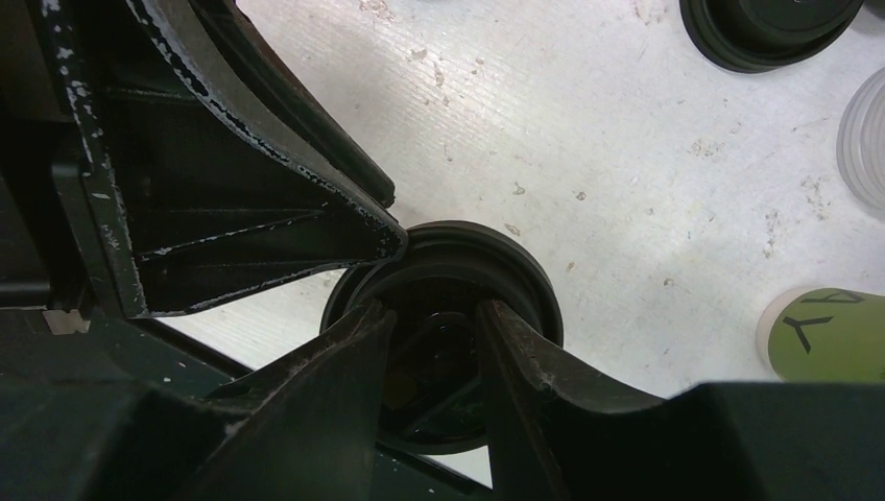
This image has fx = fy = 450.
<question>Say the depth of the black lid at column 754, row 36. In millimeters, please. Format: JSON</question>
<answer>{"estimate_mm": 230}</answer>
<question>Give the lateral move that would center the gripper on the black lid at column 754, row 36. In millimeters, please. Format: JSON Use signs: + is right.</question>
<answer>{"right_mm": 166}</answer>
